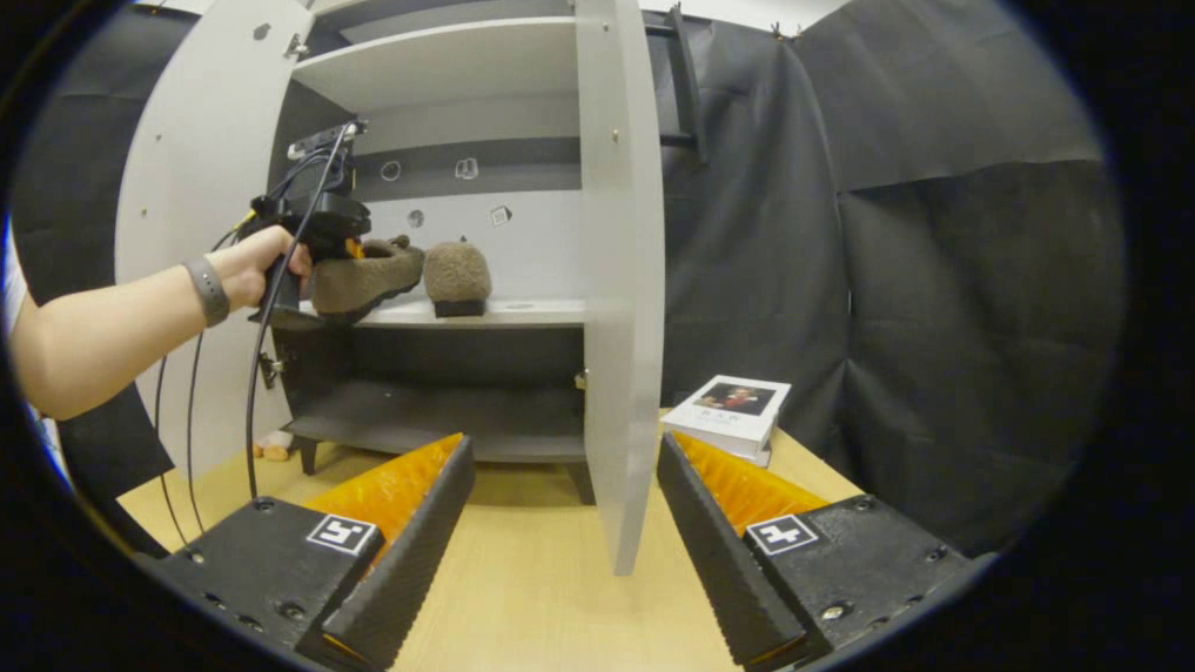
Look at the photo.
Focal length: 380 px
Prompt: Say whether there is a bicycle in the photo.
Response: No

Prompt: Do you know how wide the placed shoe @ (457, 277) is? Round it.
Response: 7cm

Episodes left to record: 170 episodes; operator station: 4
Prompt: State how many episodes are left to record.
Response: 170 episodes

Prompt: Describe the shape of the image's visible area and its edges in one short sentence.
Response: The view is a wide fisheye circle with dark corners around it.

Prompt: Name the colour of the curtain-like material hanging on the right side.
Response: Black

